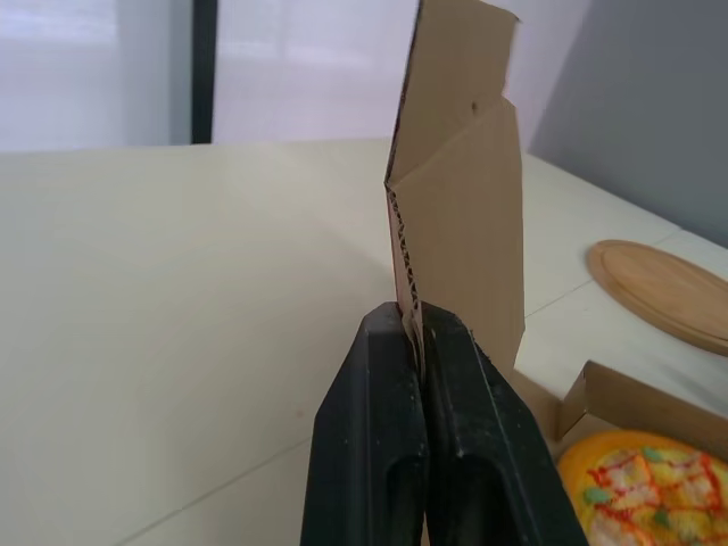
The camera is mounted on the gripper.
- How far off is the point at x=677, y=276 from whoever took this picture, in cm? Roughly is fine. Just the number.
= 55
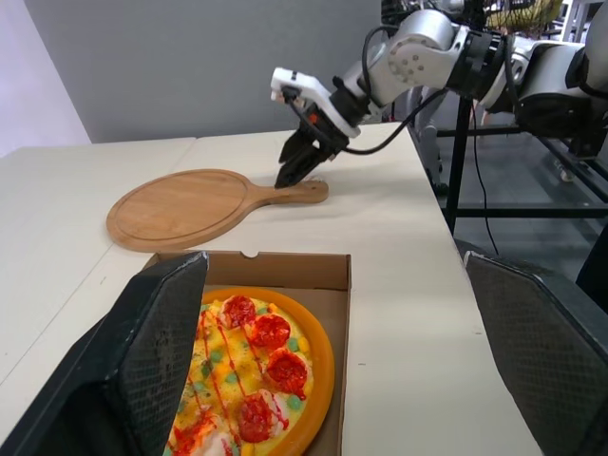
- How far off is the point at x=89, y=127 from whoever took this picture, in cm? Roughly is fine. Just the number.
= 88
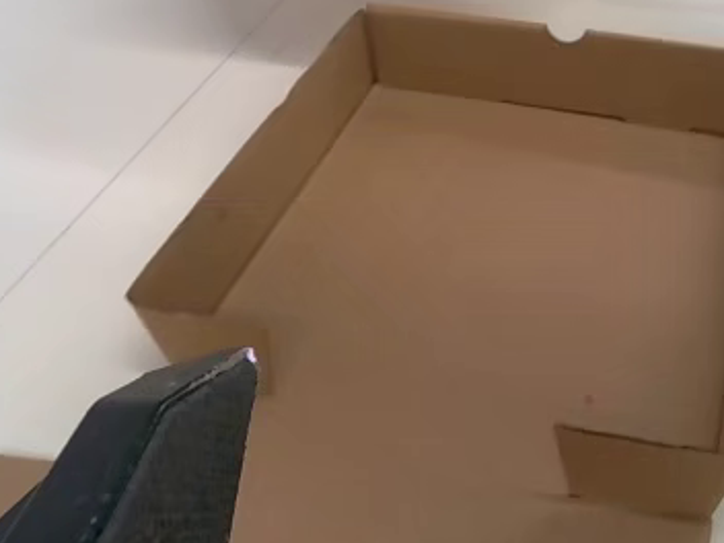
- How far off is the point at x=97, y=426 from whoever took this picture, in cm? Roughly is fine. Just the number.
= 8
